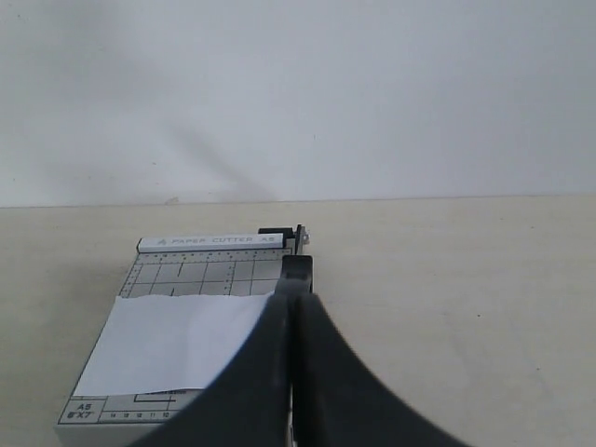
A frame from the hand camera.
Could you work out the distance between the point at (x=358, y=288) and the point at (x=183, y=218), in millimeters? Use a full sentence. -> The point at (x=358, y=288) and the point at (x=183, y=218) sit about 269mm from each other.
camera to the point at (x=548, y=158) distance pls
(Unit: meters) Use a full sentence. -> From the lens, the point at (x=548, y=158) is about 0.598m away.
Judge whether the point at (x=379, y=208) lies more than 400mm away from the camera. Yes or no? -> Yes.
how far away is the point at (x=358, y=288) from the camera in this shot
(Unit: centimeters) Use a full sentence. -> The camera sees the point at (x=358, y=288) at a depth of 49.9cm.
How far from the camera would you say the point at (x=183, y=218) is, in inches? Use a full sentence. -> The point at (x=183, y=218) is at a depth of 25.0in.
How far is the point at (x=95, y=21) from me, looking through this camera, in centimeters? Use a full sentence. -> The point at (x=95, y=21) appears at a camera distance of 53.5cm.
